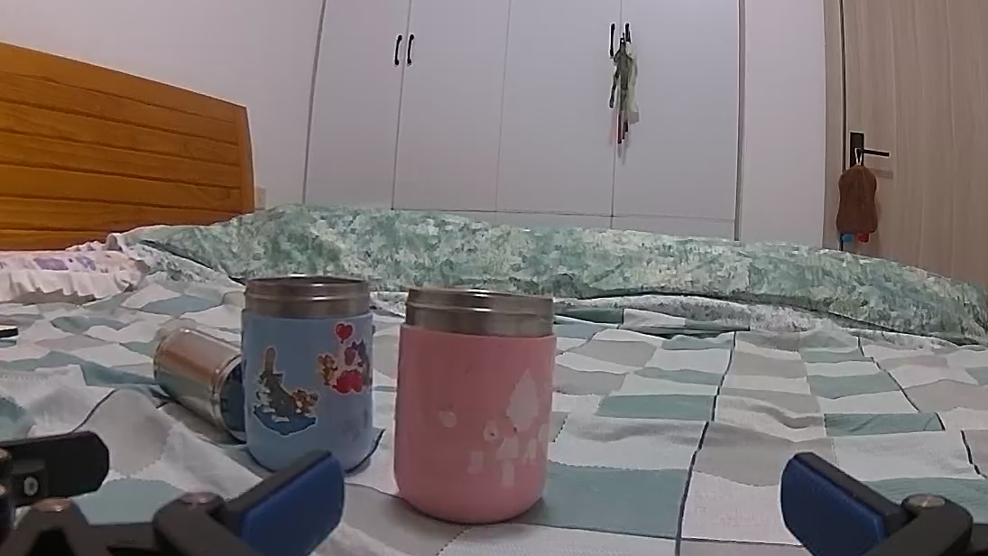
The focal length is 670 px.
> Imagine looking back at the camera from the far side of the scene. Would the blue cup at x=309, y=375 be on your left or right compared to the pink cup at x=474, y=406?
(a) right
(b) left
a
> To put the blue cup at x=309, y=375 on the opposite side of the pink cup at x=474, y=406 in the camera's view, should it be moved right or left?
(a) left
(b) right
b
